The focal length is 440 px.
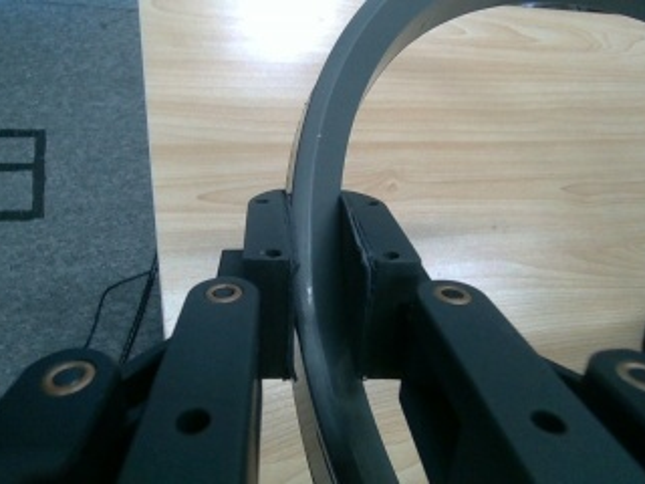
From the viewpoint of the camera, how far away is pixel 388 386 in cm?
26.2

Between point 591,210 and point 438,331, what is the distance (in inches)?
14.49

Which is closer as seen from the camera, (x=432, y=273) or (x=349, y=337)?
(x=349, y=337)

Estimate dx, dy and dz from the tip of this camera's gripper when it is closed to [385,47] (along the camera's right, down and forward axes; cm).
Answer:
(2.1, -4.9, 1.3)

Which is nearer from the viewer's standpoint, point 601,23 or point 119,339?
point 601,23

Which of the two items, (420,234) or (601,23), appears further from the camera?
(601,23)

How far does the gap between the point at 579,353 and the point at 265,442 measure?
0.23 meters

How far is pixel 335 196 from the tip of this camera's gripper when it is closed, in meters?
0.01

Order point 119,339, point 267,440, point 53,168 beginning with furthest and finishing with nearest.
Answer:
point 53,168, point 119,339, point 267,440

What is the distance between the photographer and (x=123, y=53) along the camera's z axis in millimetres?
1035

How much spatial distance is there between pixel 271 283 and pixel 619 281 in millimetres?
361

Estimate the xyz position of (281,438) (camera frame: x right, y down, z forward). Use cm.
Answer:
(-2.2, 10.5, 23.2)

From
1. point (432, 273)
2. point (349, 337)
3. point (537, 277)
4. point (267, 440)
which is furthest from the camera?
point (537, 277)

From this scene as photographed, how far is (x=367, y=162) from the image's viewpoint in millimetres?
324

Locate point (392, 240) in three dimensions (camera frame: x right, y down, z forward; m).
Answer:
(0.013, 0.000, 0.087)

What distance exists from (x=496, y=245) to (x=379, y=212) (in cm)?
25.9

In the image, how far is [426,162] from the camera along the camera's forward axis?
1.122 feet

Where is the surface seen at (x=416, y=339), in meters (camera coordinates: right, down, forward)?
(0.017, 0.017, 0.080)

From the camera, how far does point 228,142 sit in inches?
11.63

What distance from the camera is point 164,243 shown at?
25.4 centimetres

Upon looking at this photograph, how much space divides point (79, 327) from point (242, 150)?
26.02 inches

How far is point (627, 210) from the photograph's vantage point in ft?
1.27

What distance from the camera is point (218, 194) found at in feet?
0.91

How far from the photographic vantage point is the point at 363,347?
3.31 inches

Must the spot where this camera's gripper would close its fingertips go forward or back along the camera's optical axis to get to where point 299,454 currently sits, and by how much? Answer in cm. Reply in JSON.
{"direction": "forward", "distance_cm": 12.4}

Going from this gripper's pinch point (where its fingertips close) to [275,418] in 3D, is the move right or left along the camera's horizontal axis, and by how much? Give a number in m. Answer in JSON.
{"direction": "left", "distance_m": 0.022}

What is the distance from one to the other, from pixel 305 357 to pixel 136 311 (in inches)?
32.39
